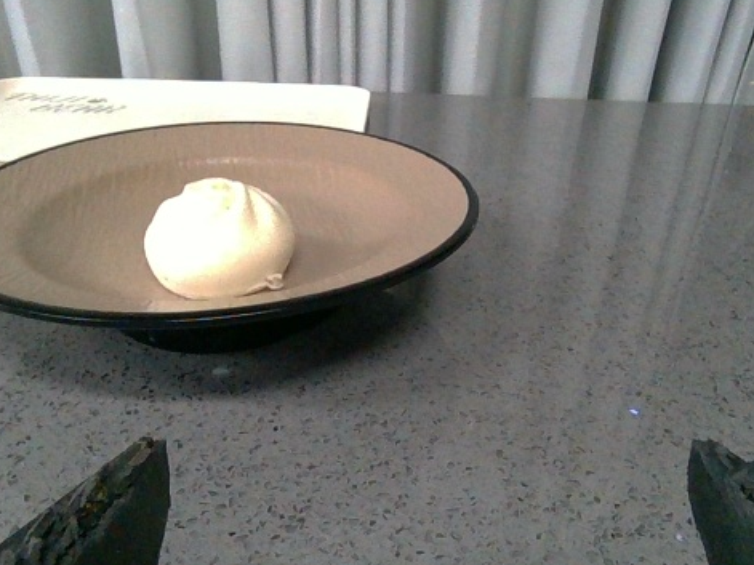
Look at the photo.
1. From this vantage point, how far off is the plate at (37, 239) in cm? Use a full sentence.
Seen from the camera, the plate at (37, 239) lies at a depth of 26.2 cm.
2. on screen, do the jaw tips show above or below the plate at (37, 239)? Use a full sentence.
The jaw tips appear below the plate at (37, 239) in the image.
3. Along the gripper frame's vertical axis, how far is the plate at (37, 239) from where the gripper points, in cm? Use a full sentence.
The gripper's vertical error to the plate at (37, 239), expressed in its own frame, is 3.4 cm down.
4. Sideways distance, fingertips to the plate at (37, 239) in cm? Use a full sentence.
Measured left/right from the fingertips, the plate at (37, 239) sits 14.3 cm left.
